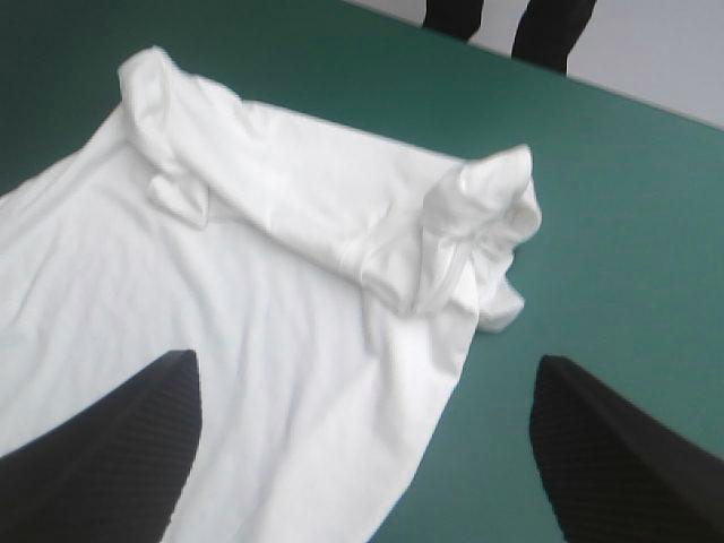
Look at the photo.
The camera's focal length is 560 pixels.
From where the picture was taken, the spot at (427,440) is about 0.41 meters away.
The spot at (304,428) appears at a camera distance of 0.41 meters.
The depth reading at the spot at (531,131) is 0.54 meters.
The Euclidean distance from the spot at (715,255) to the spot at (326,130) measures 0.36 meters.
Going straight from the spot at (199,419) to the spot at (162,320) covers 0.34 meters.
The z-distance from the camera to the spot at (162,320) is 0.44 meters.
